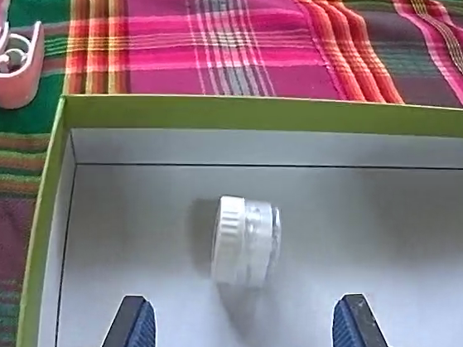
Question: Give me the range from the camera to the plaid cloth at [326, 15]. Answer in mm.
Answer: The depth is 270 mm.

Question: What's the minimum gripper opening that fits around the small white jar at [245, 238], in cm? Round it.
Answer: Probably around 2 cm.

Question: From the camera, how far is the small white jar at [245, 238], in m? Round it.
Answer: Its depth is about 0.15 m.

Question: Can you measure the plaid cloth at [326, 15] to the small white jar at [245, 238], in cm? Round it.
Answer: approx 17 cm

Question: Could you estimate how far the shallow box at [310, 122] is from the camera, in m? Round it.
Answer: Roughly 0.18 m.

